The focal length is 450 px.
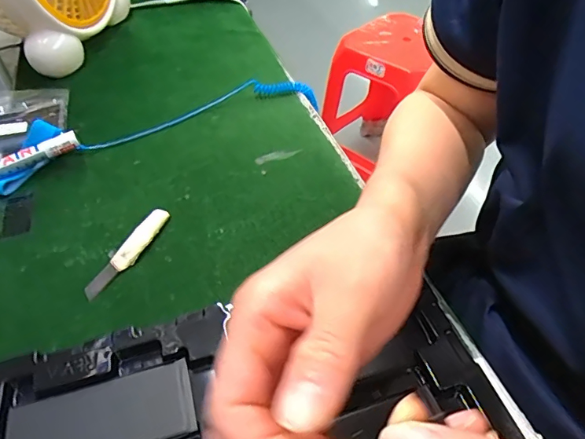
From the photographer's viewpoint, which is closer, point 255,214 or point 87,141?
point 255,214

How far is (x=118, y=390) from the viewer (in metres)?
0.26

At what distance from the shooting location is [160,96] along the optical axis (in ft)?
1.61

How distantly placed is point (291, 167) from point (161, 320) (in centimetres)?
17.4

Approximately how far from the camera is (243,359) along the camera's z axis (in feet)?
0.55

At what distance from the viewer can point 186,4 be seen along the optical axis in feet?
2.09

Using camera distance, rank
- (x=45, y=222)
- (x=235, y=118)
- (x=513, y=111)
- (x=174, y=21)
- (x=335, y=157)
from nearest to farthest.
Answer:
(x=513, y=111)
(x=45, y=222)
(x=335, y=157)
(x=235, y=118)
(x=174, y=21)

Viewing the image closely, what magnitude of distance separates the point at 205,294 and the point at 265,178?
0.12 metres

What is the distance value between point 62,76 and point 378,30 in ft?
2.95

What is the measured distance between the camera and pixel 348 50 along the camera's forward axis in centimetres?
118.4

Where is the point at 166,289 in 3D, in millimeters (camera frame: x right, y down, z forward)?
(-88, 49, 316)

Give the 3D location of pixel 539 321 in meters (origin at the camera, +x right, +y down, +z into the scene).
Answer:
(0.150, 0.062, 0.278)

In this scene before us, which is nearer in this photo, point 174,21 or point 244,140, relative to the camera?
point 244,140

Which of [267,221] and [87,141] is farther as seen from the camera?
[87,141]

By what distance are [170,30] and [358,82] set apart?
886mm

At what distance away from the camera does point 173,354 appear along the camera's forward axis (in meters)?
0.28

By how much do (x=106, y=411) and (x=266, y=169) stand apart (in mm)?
224

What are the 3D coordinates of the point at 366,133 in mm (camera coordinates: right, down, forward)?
(266, -307, 1621)

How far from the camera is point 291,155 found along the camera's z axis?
0.41m

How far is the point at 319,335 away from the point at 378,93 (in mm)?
1444

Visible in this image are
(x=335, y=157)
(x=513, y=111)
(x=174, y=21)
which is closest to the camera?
(x=513, y=111)

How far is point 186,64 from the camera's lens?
1.739 ft

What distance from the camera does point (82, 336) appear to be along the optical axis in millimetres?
287
